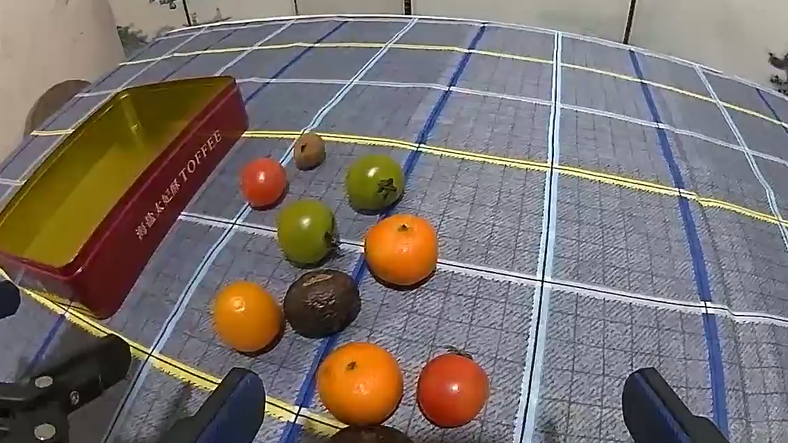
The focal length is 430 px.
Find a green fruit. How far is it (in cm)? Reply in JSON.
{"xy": [374, 178], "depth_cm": 25.7}
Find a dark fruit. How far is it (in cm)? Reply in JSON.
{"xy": [320, 303], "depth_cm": 19.5}
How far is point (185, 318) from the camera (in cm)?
21.8
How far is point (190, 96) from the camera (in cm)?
33.5
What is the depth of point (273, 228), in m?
0.268
